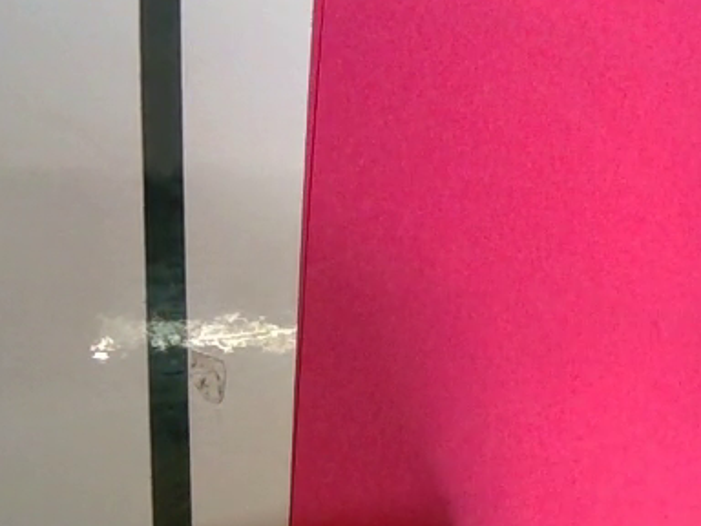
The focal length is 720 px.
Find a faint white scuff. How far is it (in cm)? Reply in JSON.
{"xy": [227, 335], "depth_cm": 7.7}
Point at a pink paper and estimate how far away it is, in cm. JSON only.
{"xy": [559, 94], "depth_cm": 10.2}
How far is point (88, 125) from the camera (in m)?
0.069
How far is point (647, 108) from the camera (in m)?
0.113
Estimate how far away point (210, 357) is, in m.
0.076
